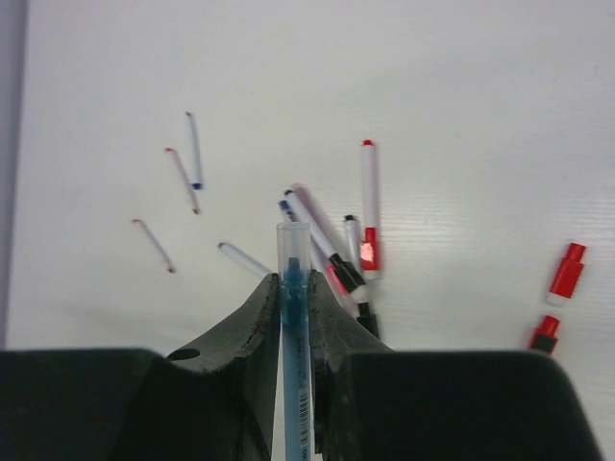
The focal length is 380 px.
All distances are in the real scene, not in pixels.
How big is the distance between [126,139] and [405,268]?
0.38m

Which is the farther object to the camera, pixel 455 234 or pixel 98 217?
pixel 98 217

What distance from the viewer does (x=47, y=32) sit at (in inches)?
22.93

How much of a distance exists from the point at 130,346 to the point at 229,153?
0.26m

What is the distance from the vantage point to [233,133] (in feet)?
1.25

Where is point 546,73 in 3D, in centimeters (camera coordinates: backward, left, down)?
(-24.8, -15.7, -10.6)

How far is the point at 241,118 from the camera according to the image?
377 mm

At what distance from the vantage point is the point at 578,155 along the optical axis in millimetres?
237

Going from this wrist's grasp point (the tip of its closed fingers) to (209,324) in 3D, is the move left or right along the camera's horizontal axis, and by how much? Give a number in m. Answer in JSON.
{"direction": "left", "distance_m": 0.096}

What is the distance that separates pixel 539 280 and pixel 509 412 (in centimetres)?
25.2

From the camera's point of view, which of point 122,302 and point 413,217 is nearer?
point 413,217

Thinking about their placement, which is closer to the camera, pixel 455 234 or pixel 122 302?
pixel 455 234

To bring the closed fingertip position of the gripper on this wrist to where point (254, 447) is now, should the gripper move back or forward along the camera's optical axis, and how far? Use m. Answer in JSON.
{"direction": "back", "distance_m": 0.074}

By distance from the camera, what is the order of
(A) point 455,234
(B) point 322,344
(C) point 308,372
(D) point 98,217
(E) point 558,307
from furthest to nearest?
1. (D) point 98,217
2. (A) point 455,234
3. (E) point 558,307
4. (C) point 308,372
5. (B) point 322,344

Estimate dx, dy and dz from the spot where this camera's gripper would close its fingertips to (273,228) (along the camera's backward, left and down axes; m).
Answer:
(-0.202, 0.028, -0.024)

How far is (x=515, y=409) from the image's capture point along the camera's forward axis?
1.21 inches

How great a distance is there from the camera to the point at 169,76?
0.43 m

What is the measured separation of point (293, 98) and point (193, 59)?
150 millimetres

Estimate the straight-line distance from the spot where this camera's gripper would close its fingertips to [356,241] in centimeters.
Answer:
15.9

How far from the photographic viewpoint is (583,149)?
9.29 inches

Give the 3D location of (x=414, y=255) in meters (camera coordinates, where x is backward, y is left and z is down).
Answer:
(-0.285, -0.079, 0.017)

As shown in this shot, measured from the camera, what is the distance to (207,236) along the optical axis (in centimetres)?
39.1

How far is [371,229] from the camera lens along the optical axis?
29.4 cm

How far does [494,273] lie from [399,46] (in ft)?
0.62

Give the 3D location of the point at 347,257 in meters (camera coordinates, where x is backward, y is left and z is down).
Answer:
(-0.311, -0.031, 0.020)

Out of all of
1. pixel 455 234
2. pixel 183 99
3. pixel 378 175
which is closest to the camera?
pixel 455 234

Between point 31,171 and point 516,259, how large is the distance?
66.8 cm
